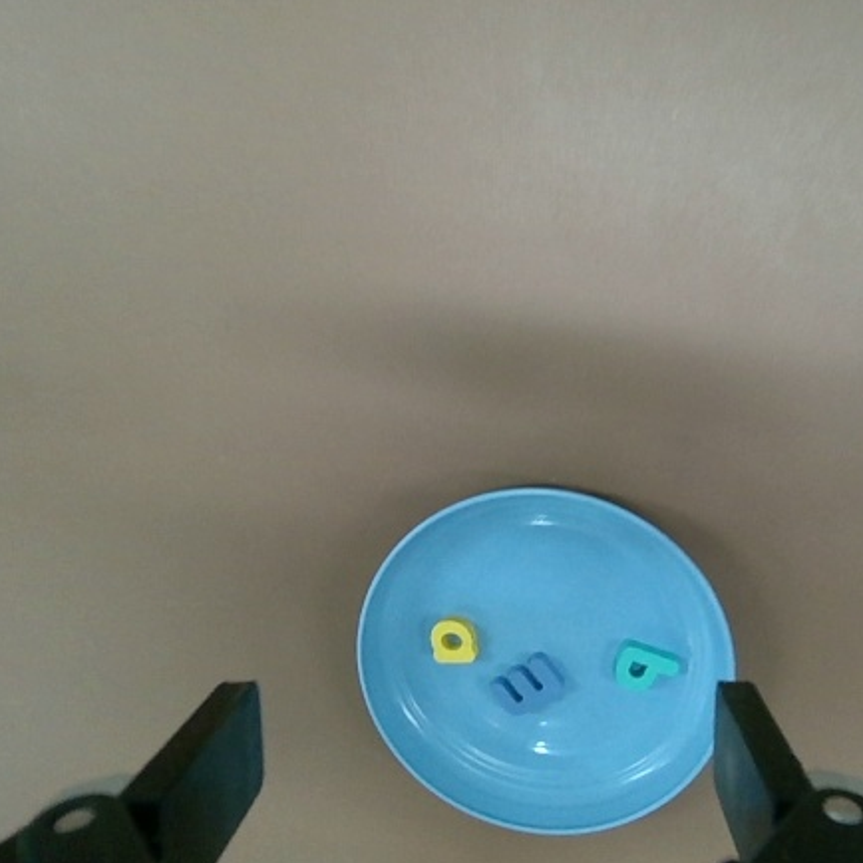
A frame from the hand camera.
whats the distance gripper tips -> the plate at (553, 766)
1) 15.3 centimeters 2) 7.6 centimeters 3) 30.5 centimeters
3)
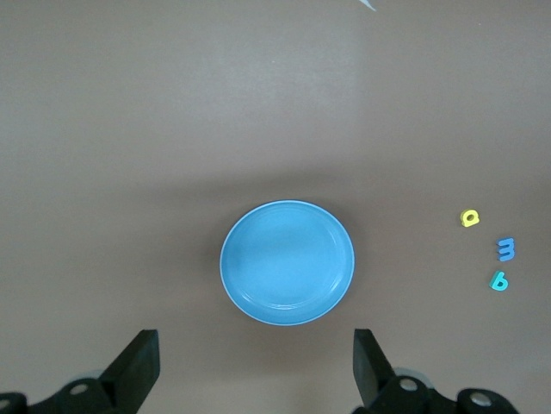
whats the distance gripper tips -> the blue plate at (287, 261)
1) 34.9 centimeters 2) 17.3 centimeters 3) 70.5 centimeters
1)
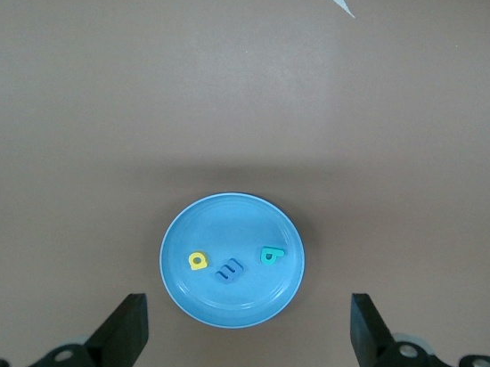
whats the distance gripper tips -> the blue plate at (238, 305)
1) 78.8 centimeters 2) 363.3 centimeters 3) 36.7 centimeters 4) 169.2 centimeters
3)
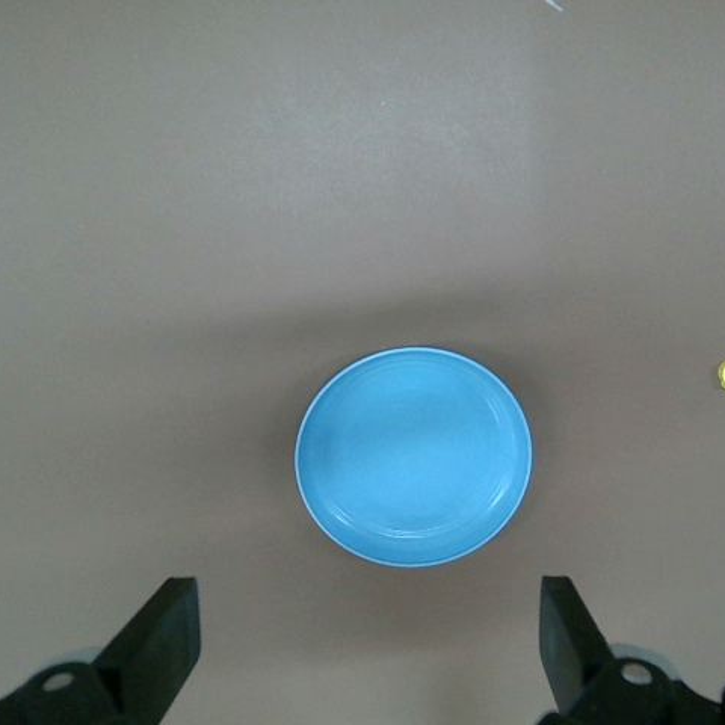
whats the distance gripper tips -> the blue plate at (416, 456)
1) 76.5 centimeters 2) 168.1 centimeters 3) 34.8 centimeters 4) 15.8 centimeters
3)
